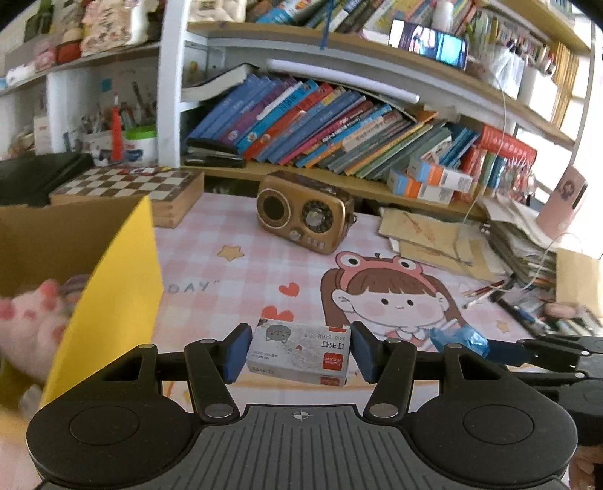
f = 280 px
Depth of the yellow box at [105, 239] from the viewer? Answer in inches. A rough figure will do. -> Roughly 9 in.
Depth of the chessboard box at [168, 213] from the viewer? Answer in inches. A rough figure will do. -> Roughly 15 in.
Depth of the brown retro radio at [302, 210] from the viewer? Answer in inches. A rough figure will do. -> Roughly 15 in.
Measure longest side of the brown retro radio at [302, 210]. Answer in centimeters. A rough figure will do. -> Somewhere around 14 cm.
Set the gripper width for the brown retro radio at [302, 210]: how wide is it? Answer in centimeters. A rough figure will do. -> Around 9 cm across.
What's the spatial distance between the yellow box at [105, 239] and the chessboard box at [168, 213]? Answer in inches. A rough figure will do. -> roughly 6 in
